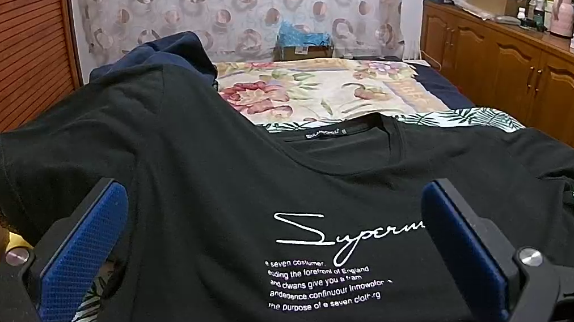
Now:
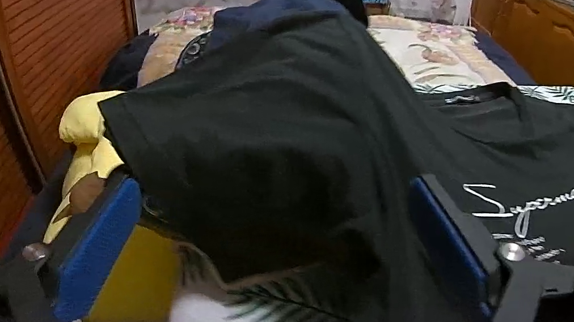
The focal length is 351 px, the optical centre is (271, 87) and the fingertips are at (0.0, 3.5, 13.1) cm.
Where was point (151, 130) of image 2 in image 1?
[5, 159]
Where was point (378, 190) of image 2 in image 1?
[135, 217]
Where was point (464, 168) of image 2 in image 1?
[291, 199]
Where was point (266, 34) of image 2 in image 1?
[99, 86]
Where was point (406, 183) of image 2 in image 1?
[183, 207]
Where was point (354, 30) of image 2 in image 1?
[177, 79]
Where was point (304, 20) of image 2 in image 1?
[132, 74]
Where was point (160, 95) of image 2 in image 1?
[22, 135]
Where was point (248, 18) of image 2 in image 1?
[104, 75]
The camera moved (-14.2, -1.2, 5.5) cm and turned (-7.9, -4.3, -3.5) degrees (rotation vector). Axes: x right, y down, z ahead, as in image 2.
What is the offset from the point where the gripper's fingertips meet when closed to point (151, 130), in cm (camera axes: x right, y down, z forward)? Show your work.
Match in image 1: (5, 159)
Lens distortion: too large to triangulate
Estimated depth ≈ 20.7 cm
Right of the camera ≈ -7.5 cm
Down from the camera ≈ 2.7 cm
From the fingertips = (right, down, depth) − fingertips = (-7.5, 2.7, 20.7) − (0.0, 3.5, 13.1) = (-7.5, -0.8, 7.6) cm
Is that point where the fingertips would close? no
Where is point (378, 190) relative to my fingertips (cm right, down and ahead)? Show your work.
Match in image 1: (135, 217)
Lens distortion: too large to triangulate
Estimated depth ≈ 19.8 cm
Right of the camera ≈ 6.4 cm
Down from the camera ≈ 6.2 cm
From the fingertips = (right, down, depth) − fingertips = (6.4, 6.2, 19.8) − (0.0, 3.5, 13.1) = (6.4, 2.7, 6.7) cm
Is that point where the fingertips would close? no
